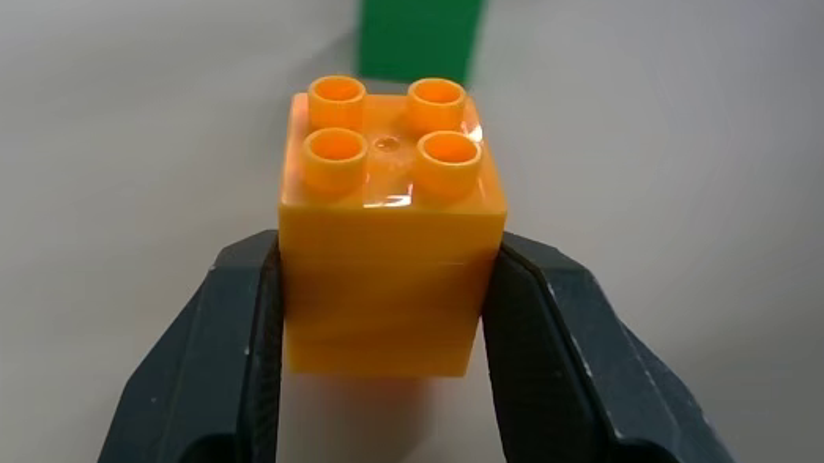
The orange cube seen at 391,205 is roughly 3 cm across.
End to end, the orange cube seen at 391,205 spans about 5 cm.
The depth of the orange cube seen at 391,205 is 8 cm.
